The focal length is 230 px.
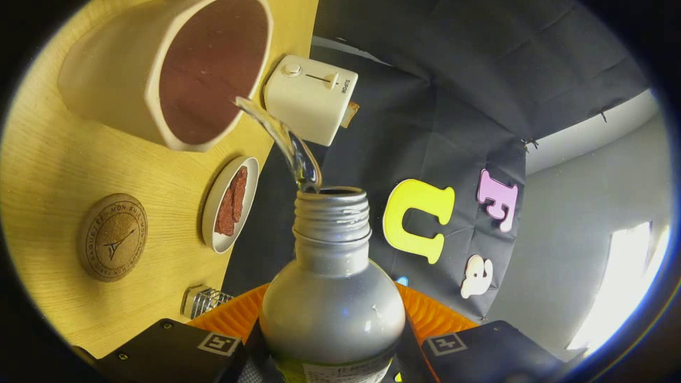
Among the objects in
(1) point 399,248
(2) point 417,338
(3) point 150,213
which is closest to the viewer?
(2) point 417,338

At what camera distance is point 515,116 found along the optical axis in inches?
34.86

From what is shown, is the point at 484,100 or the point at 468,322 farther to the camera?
the point at 484,100

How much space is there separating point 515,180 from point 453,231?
0.58 metres

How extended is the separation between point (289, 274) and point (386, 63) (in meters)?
1.07

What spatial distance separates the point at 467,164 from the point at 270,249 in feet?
2.87

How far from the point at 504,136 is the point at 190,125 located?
1386 mm

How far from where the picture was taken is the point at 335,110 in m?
0.39

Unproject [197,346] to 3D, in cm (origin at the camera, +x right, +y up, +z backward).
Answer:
(-4.9, -6.3, -5.0)

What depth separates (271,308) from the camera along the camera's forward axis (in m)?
0.08

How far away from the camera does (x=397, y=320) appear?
8.3 centimetres

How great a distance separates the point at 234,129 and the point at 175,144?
0.32 meters

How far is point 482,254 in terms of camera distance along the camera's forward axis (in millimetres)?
876

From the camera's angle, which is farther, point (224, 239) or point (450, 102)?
point (450, 102)

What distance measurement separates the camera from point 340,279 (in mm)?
84

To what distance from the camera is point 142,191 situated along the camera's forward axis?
0.15 meters

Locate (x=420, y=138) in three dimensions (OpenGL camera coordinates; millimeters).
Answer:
(316, 240, -851)

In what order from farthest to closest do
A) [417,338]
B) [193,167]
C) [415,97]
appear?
[415,97] > [193,167] > [417,338]

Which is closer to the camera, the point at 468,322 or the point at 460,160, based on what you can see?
the point at 468,322

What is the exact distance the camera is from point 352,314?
0.247 feet

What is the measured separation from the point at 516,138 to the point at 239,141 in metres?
1.43

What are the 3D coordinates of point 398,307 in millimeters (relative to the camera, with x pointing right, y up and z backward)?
(26, -58, -87)

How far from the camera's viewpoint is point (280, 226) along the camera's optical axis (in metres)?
0.67
